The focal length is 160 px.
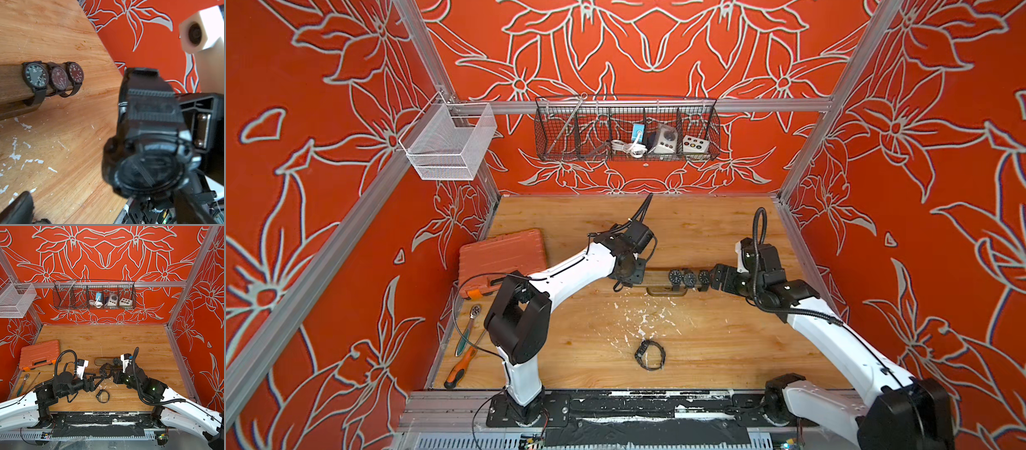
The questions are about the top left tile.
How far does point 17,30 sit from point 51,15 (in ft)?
0.566

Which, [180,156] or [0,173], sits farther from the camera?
[0,173]

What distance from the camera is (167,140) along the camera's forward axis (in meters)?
0.081

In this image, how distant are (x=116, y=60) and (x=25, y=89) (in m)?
0.584

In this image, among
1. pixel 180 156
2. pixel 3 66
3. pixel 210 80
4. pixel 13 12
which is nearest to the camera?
pixel 180 156

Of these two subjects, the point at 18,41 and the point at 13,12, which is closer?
the point at 18,41

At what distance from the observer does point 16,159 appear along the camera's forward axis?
10.24 inches

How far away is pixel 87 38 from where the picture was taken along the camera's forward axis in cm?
61.8

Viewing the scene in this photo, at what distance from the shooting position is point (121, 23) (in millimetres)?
715

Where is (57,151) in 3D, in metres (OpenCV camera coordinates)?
(-0.108, 0.072, 0.318)

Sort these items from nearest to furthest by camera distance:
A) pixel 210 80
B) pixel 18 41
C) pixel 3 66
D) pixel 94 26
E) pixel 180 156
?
pixel 180 156
pixel 210 80
pixel 3 66
pixel 18 41
pixel 94 26

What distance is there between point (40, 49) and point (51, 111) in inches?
6.80

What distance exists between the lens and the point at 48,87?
0.889 feet

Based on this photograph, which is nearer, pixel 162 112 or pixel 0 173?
pixel 162 112

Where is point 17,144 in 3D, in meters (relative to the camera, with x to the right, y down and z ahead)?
(-0.162, 0.051, 0.271)

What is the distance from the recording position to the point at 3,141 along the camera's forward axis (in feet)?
0.848

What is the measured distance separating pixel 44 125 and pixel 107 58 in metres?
0.423

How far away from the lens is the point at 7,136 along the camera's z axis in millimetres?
265

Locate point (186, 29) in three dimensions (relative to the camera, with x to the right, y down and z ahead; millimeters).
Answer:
(77, -81, 173)

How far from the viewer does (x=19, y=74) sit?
0.237 meters

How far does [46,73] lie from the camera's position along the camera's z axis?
0.265 metres

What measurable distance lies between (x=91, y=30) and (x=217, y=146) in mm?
653

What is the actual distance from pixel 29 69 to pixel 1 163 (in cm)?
14.1
